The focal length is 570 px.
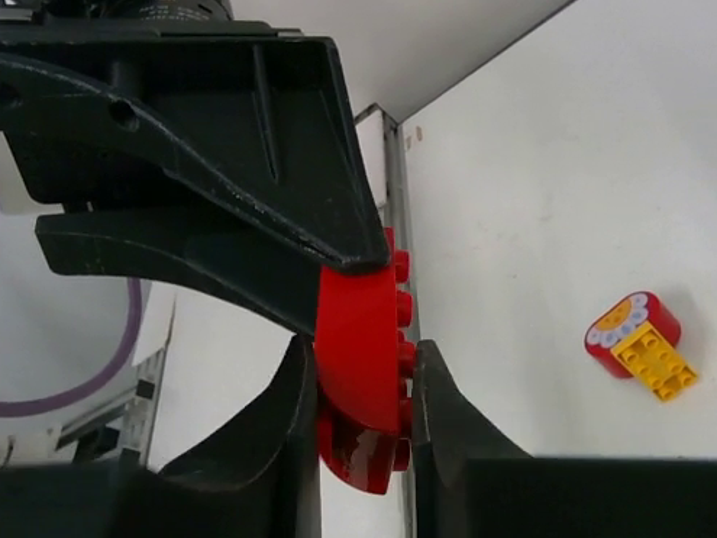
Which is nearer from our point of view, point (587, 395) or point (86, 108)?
point (86, 108)

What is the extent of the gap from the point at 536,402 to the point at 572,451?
0.052 metres

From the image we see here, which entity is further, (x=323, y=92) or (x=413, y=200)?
(x=413, y=200)

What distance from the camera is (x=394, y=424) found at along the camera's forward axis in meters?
0.120

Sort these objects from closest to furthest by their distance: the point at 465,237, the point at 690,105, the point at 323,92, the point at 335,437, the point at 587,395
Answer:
the point at 335,437, the point at 323,92, the point at 587,395, the point at 690,105, the point at 465,237

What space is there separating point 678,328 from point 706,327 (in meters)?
0.019

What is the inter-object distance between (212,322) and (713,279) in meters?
0.735

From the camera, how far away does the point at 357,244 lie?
0.488 ft

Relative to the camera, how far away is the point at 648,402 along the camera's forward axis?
0.397 m

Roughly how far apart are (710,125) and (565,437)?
28.6cm

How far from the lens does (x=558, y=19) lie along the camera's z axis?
66.7 cm

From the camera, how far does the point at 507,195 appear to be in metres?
0.595

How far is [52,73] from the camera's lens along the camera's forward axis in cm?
16.1

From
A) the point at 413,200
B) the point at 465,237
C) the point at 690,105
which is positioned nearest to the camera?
the point at 690,105

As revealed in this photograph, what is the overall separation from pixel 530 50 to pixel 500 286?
317 mm

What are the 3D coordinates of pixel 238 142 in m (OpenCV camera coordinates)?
(-0.034, -0.036, 0.167)

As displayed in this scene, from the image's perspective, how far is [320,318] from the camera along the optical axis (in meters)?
0.140

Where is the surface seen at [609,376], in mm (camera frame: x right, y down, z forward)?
(193, 83, 427)

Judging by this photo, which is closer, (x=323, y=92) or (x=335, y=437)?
(x=335, y=437)

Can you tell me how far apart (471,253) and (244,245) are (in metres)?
0.432

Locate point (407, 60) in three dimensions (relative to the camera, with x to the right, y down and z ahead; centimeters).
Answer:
(7.1, -29.8, 81.8)

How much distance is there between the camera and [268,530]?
0.054 metres

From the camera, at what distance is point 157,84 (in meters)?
0.177
